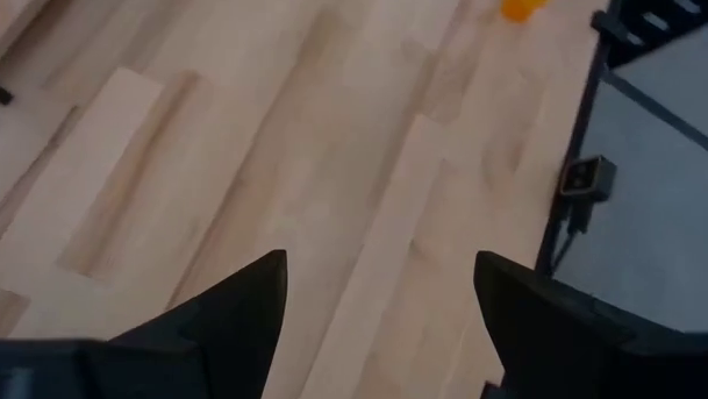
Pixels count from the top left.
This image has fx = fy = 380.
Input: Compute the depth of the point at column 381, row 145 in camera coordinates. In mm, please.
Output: It's roughly 396 mm from the lens.
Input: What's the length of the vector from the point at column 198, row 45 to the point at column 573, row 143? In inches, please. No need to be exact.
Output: Somewhere around 17 in.
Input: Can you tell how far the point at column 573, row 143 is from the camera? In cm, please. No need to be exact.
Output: Maybe 47 cm.
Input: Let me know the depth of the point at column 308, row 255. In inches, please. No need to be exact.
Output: Depth: 14 in.
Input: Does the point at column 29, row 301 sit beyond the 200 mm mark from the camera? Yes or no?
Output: yes
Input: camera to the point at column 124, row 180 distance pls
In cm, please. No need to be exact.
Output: Depth: 32 cm.
